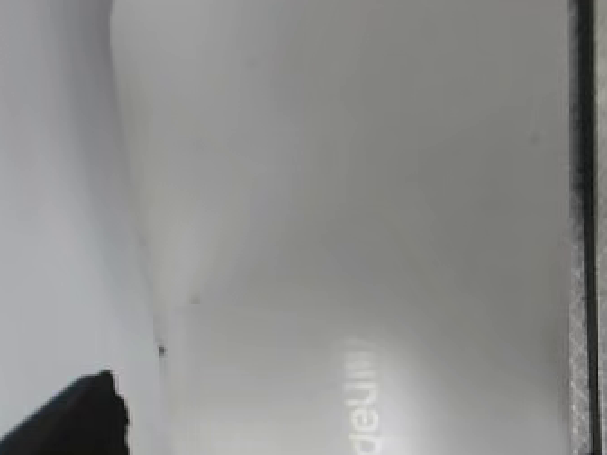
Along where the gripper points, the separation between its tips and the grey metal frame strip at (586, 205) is 1.9 in.
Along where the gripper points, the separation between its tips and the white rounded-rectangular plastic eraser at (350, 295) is 0.9 in.
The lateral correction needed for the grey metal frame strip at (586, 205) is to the right.
